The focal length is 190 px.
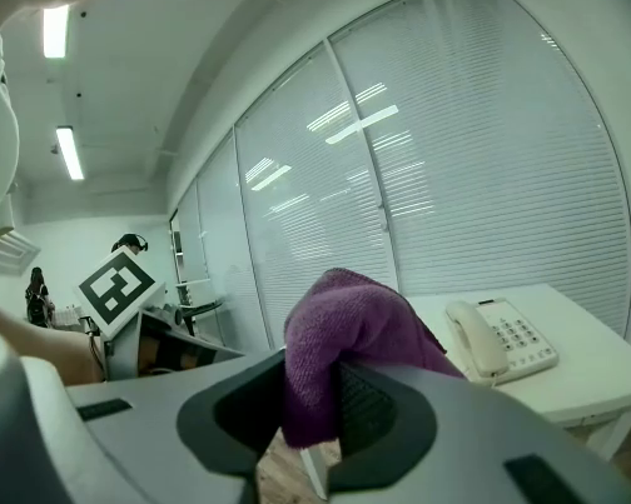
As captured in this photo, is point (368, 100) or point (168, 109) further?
point (168, 109)

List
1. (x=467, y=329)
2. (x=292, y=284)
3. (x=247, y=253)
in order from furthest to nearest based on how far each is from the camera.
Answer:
(x=247, y=253) → (x=292, y=284) → (x=467, y=329)

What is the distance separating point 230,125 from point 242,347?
2301mm

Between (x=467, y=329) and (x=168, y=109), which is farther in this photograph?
(x=168, y=109)

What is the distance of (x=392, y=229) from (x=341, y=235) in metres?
0.267

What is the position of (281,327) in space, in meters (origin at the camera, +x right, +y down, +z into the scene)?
(-0.263, 0.581, 1.381)

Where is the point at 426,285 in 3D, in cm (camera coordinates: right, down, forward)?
(48.8, 14.8, 76.2)

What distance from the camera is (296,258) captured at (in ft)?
3.937

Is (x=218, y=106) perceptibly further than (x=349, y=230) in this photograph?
Yes

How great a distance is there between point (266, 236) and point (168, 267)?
3403mm

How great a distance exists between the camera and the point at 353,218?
0.928 m

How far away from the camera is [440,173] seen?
0.669 m

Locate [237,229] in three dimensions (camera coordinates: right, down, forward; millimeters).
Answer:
(-701, -203, 1603)

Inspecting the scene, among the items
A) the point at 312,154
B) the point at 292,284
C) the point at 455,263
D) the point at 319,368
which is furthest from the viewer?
the point at 292,284

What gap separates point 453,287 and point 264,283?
123.8 centimetres

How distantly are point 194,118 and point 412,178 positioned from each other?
307.7 cm

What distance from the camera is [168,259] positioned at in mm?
3369

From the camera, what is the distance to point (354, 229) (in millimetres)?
932

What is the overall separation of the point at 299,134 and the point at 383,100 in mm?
540

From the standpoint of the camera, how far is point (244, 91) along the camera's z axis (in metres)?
1.343

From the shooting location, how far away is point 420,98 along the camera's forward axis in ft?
2.120

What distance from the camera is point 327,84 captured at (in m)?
0.907

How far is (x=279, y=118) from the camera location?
1161 mm
